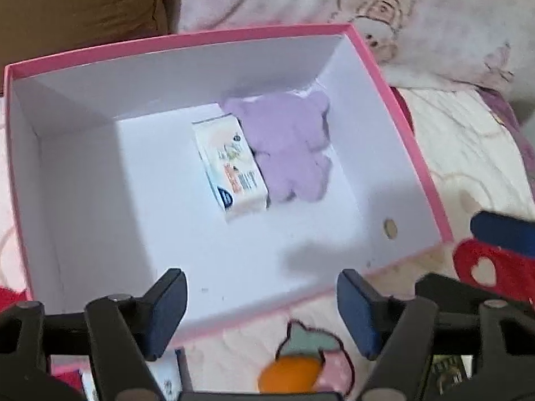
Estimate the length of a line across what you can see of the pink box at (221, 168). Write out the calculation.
Physical size ~ 22.8 cm
Opposite edges: (196, 33), (250, 317)
Size in the image = sqrt((250 - 196)**2 + (317 - 33)**2) = 289 px
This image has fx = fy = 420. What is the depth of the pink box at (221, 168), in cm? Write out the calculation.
Depth = focal length * physical size / size in the image = 420 * 22.8 / 289 = 33.1 cm
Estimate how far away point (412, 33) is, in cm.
41.5
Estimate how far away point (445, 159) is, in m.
0.45
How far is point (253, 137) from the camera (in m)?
0.37
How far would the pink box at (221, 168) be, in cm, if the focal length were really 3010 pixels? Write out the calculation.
Depth = focal length * physical size / size in the image = 3010 * 22.8 / 289 = 237.5 cm
